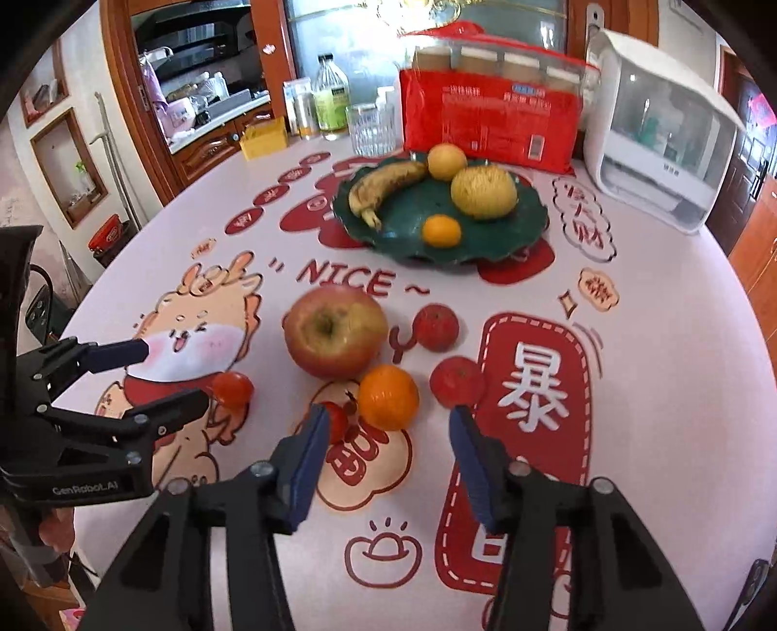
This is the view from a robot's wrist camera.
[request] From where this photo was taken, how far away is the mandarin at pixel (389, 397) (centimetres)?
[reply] Maybe 15.8 centimetres.
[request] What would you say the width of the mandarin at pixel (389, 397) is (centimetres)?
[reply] I'd say 3.6 centimetres.
